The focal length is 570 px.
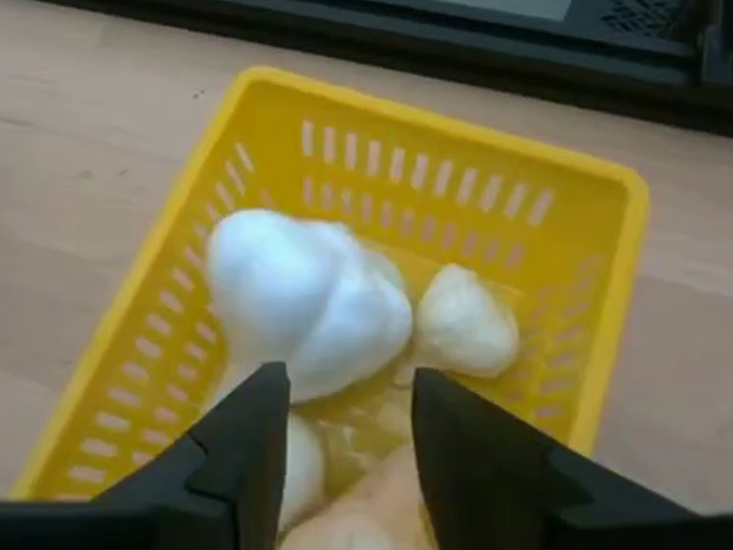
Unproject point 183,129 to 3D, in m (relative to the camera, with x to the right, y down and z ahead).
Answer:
(-0.073, -0.058, 0.221)

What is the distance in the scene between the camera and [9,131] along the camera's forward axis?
220 mm

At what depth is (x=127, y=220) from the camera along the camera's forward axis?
0.206 m

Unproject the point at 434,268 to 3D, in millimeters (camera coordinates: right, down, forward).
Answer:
(22, -2, 194)

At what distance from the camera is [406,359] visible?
0.172 meters

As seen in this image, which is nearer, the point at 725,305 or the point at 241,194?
the point at 241,194

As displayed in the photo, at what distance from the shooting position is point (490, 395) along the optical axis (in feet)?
0.564

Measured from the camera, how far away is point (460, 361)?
16.1 cm

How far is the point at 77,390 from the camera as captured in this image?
0.125 metres

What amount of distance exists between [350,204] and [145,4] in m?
0.141

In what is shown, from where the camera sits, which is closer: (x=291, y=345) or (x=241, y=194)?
(x=291, y=345)

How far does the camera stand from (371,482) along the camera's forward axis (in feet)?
0.475

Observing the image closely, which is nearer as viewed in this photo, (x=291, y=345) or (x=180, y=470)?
(x=180, y=470)

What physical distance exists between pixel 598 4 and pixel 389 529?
0.691 feet

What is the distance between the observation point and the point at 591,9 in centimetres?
23.1

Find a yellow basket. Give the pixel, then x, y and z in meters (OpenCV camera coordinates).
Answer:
(561, 202), at (0.051, -0.019, 0.157)

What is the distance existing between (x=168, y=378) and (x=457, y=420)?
97 mm

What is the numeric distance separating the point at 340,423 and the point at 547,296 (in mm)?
72
